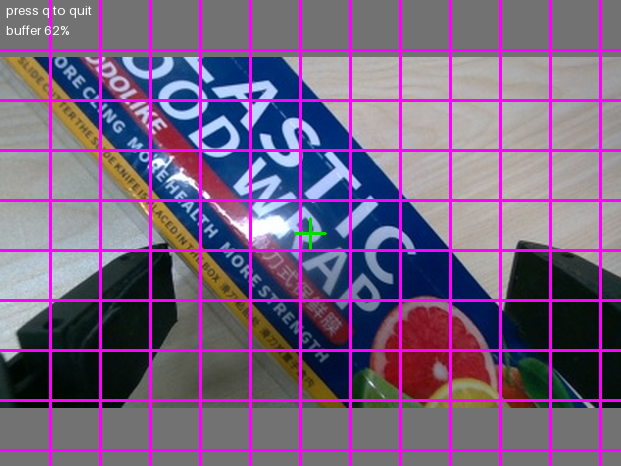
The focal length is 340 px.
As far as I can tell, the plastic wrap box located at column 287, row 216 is 0.073 meters from the camera.
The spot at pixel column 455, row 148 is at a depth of 0.163 meters.
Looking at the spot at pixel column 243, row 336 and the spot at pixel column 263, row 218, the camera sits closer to the spot at pixel column 263, row 218.
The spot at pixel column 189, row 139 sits 0.070 meters from the camera.
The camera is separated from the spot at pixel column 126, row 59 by 0.070 meters.
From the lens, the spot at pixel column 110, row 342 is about 0.062 meters away.
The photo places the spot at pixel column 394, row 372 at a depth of 0.072 meters.
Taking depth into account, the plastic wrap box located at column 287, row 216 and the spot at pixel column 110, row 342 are 0.041 meters apart.
